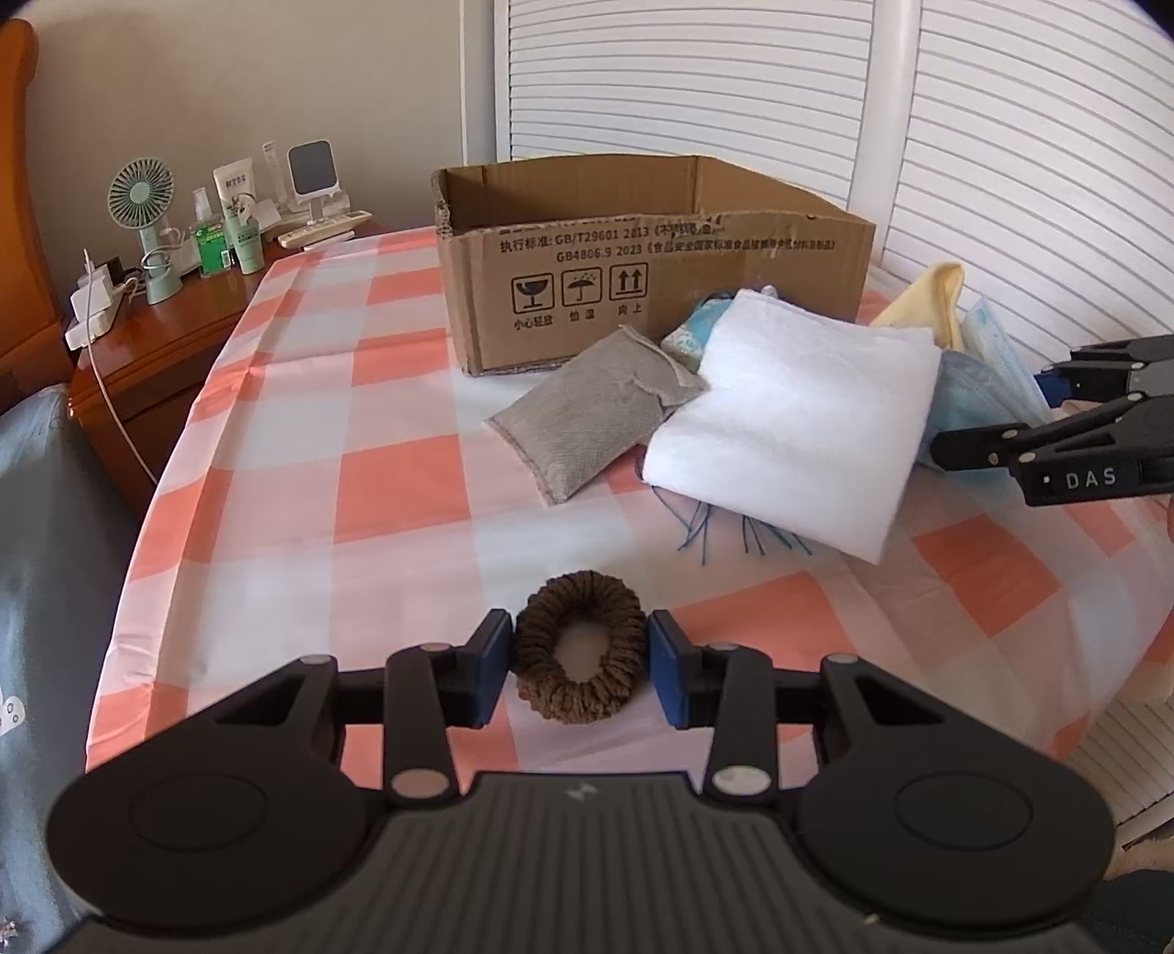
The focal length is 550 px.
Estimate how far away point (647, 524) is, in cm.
20.5
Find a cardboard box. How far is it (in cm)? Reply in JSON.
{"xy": [564, 249], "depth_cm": 24.0}
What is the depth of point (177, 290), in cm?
57.6
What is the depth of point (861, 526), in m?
0.16
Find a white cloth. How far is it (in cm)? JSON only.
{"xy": [805, 428], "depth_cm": 18.8}
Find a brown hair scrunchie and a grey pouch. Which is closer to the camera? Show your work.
Brown hair scrunchie: pixel (585, 594), depth ~ 15.5 cm
Grey pouch: pixel (605, 402), depth ~ 22.2 cm
Depths: 15.5 < 22.2
Closer to the camera: brown hair scrunchie
